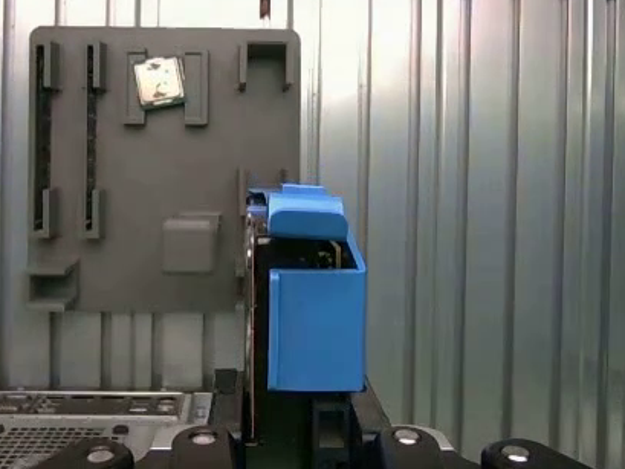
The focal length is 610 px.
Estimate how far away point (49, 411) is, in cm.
42.1
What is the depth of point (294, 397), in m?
0.122
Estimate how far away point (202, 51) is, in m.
0.454
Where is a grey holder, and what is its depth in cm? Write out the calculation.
Position in the image: (138, 188)
Edges: (162, 310), (165, 29)
Span in the image = √((165 − 162)² + (310 − 29)²) = 281 px
Real span ≈ 21.6 cm
Distance = focal length × real span ÷ span in the image = 610 × 21.6 ÷ 281 = 46.9 cm
